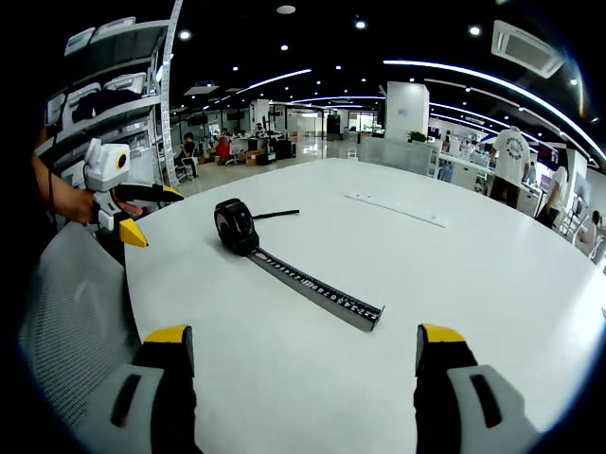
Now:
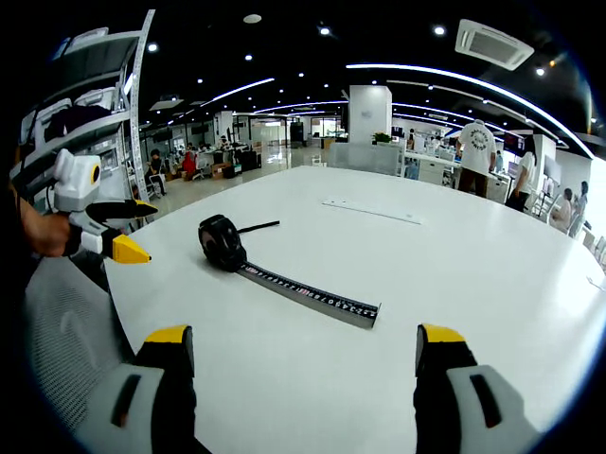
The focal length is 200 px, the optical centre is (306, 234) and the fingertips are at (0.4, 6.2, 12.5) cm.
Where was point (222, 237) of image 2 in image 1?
[234, 221]
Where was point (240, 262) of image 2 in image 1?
[251, 247]
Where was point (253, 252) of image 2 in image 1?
[267, 239]
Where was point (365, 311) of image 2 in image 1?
[367, 313]
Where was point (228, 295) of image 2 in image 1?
[236, 280]
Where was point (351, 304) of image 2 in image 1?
[354, 302]
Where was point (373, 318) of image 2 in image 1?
[374, 322]
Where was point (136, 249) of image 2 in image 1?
[137, 234]
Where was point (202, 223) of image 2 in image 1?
[218, 205]
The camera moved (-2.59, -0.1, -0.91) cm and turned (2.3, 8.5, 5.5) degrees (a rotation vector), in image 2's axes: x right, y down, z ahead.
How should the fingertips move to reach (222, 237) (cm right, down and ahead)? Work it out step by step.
Match in image 1: (234, 221)
Lens distortion: too large to triangulate
Estimated depth ≈ 29.8 cm
Right of the camera ≈ -13.4 cm
Down from the camera ≈ 0.6 cm
From the fingertips = (right, down, depth) − fingertips = (-13.4, 0.6, 29.8) − (0.4, 6.2, 12.5) = (-13.8, -5.6, 17.3) cm
Would the fingertips close on that exact spot? no
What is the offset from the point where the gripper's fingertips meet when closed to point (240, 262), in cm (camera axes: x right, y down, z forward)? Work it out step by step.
Match in image 1: (251, 247)
Lens distortion: too large to triangulate
Estimated depth ≈ 31.8 cm
Right of the camera ≈ -11.1 cm
Down from the camera ≈ 4.7 cm
From the fingertips = (right, down, depth) − fingertips = (-11.1, 4.7, 31.8) − (0.4, 6.2, 12.5) = (-11.5, -1.5, 19.3) cm
Would the fingertips close on that exact spot? no
